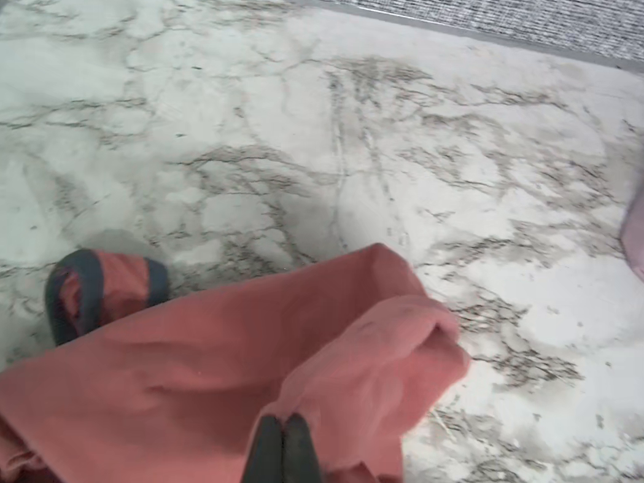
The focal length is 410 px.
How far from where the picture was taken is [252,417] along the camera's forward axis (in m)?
0.21

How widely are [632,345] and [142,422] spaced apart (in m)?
0.37

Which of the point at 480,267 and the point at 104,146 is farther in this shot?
the point at 480,267

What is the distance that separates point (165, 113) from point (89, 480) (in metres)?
0.27

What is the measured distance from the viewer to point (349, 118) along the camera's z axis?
0.39 meters

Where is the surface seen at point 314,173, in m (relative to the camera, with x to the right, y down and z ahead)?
(-0.008, -0.057, 0.361)

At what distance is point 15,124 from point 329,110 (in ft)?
0.92

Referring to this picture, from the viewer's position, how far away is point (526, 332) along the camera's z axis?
1.149 ft

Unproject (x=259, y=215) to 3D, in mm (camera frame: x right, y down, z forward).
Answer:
(-53, -21, 337)

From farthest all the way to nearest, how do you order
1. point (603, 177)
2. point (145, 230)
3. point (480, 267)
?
point (603, 177), point (480, 267), point (145, 230)

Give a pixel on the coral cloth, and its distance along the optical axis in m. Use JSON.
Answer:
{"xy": [169, 401], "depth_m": 0.215}

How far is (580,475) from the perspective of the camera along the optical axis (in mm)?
322

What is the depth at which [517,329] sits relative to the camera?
350mm

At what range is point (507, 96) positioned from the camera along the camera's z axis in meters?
0.44

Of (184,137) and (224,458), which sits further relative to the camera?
(184,137)

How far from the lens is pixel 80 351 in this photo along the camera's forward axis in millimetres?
222

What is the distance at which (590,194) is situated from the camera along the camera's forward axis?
0.41 meters

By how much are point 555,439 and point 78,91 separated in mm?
462
